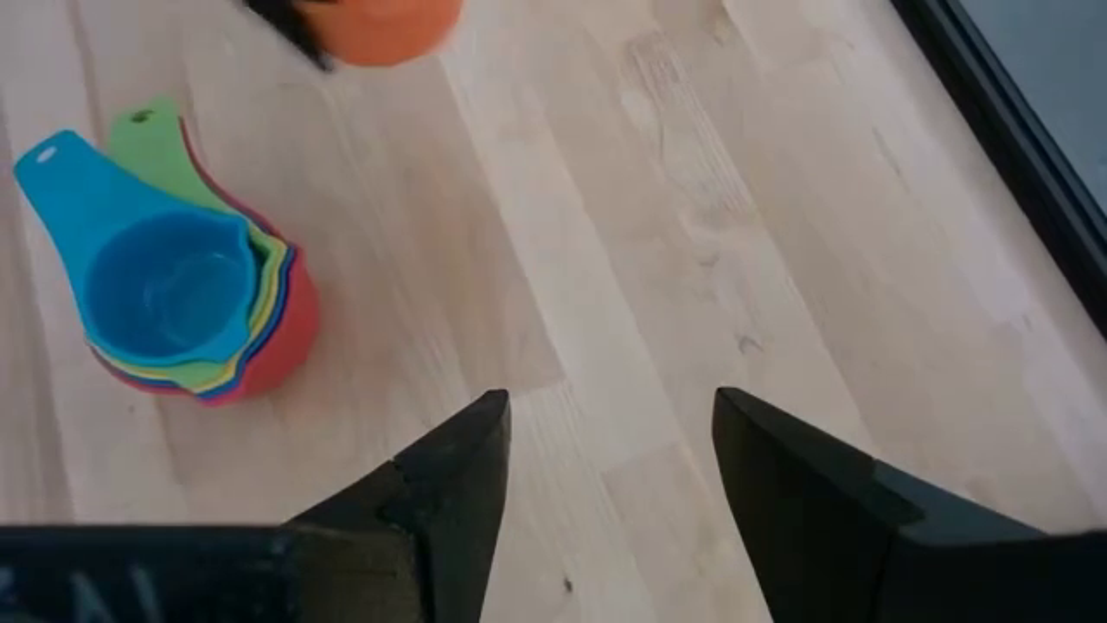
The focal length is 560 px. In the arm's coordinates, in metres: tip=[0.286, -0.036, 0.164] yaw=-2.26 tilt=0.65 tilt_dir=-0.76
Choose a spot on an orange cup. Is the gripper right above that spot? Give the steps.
Orange cup: pixel (371, 32)
Going straight down, the gripper lands at: (559, 456)
Offset right in the picture ≈ -0.068 m
Offset up in the picture ≈ 0.127 m
Picture right, in the arm's axes = (cos(yaw), sin(yaw)) = (cos(-2.26), sin(-2.26)) = (-0.636, -0.772)
Picture up, in the arm's axes = (-sin(yaw), cos(yaw)) = (0.772, -0.636)
Move = offset right × picture right + offset up × picture up = -0.068 × (-0.636, -0.772) + 0.127 × (0.772, -0.636) = (0.141, -0.028) m
Target = tip + move = (0.286, -0.036) + (0.141, -0.028) = (0.427, -0.064) m
Distance to move = √(0.141² + (-0.028)²) = 0.144 m
Lined up (within 0.02 m)? 0.144 ≥ 0.02, so no
